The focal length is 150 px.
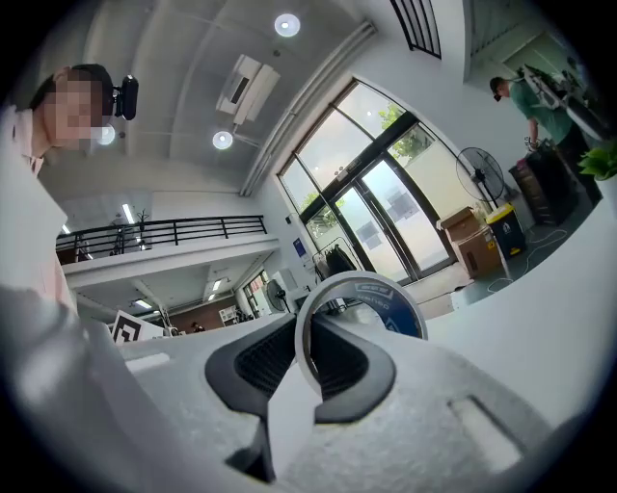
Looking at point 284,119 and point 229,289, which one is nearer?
point 284,119

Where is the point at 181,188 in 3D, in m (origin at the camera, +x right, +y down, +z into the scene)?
(-3.636, -1.648, 3.459)

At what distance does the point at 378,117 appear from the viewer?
7.387 ft

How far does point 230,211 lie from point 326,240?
118.65 inches

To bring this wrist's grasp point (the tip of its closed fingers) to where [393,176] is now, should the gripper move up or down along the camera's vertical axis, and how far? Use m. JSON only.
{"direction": "up", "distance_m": 1.306}

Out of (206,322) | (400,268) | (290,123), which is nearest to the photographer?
(400,268)

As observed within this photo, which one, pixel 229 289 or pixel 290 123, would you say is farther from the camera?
pixel 229 289

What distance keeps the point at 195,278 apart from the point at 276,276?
272.2cm

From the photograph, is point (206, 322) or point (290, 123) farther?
point (206, 322)

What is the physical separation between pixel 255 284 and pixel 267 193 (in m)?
4.004

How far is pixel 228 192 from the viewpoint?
14.644 ft

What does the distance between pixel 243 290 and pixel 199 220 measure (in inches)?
180.24

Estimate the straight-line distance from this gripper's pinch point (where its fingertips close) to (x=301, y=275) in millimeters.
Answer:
3885

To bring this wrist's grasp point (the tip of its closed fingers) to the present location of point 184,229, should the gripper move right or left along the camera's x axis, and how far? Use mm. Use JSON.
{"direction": "left", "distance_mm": 2967}

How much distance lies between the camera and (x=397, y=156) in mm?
2219

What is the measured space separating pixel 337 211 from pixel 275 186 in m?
2.114

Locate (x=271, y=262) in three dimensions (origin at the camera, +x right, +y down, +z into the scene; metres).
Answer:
(-1.089, 0.633, 4.797)

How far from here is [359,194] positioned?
2871mm

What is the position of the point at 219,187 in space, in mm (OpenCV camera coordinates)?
(-2810, -1871, 4304)

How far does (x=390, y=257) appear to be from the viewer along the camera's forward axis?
2.625 metres

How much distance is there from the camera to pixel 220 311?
20.949ft

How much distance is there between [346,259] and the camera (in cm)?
276.6

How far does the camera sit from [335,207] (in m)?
3.306

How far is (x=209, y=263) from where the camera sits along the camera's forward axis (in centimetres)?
302.2

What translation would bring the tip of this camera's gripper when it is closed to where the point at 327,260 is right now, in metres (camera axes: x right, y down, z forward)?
(0.493, 0.302, 2.909)

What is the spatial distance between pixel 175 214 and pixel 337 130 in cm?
458.2

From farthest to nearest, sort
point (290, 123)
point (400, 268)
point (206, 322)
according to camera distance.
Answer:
point (206, 322)
point (290, 123)
point (400, 268)
